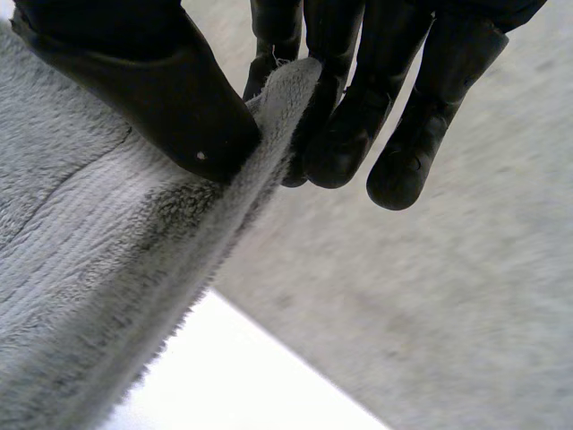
Is pixel (260, 252) more than 1m from where the picture was taken?
Answer:
No
Identify the one closer to the camera: pixel (272, 310) or pixel (456, 176).
Answer:
Pixel (456, 176)
what's the real distance pixel (491, 196) to pixel (512, 334)
In metres, please.
Answer:
0.205m
What's the distance from my viewpoint to pixel (513, 148)? In metres, please.
Answer:
0.512m
Depth reading at pixel (512, 334)? In metres, please.
Answer:
0.513m
